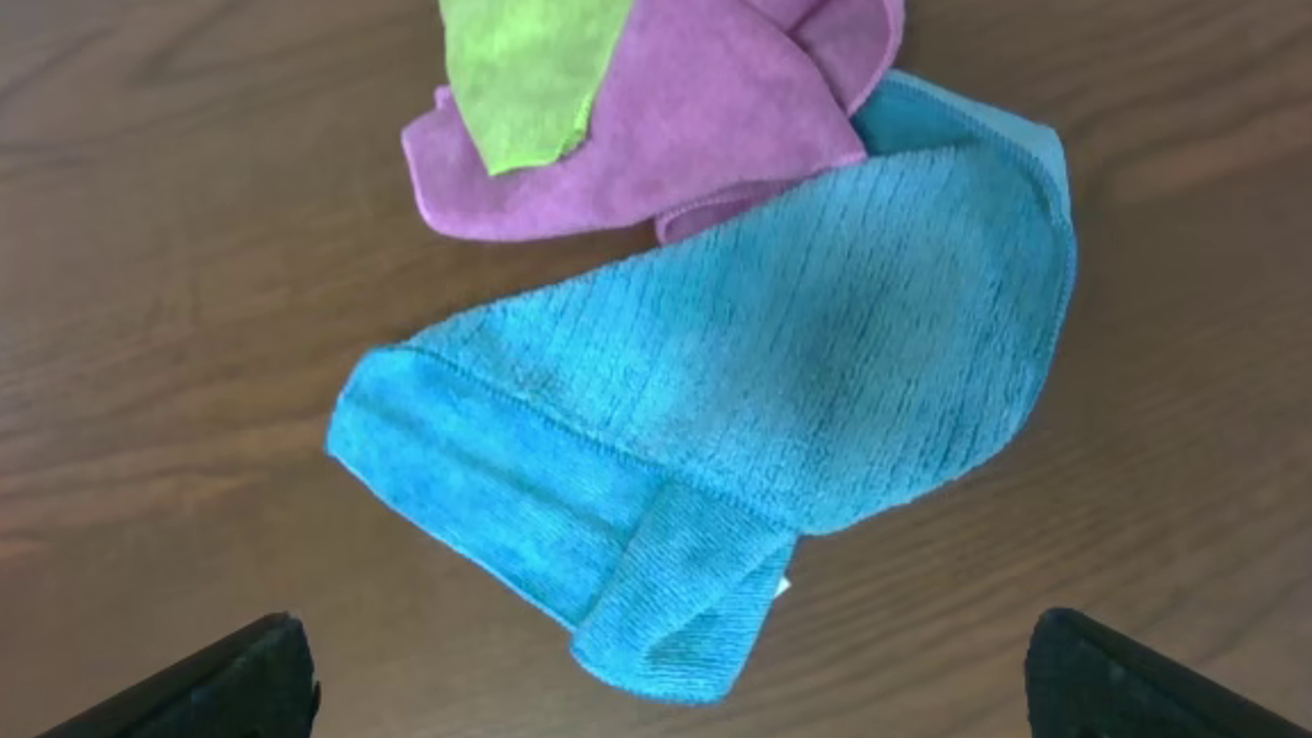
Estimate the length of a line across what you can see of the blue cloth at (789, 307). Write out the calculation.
Real span ≈ 26.1 cm
Edges: (493, 572), (1006, 114)
Span in pixels = √((1006 − 493)² + (572 − 114)²) = 688 px
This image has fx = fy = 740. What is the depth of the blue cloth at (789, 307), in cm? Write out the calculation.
Depth = focal length × real span ÷ span in pixels = 740 × 26.1 ÷ 688 = 28.1 cm
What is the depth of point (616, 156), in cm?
28.9
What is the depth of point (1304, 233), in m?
0.277
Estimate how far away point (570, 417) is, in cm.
28.7
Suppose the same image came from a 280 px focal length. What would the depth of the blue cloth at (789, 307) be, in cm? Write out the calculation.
Depth = focal length × real span ÷ span in pixels = 280 × 26.1 ÷ 688 = 10.6 cm
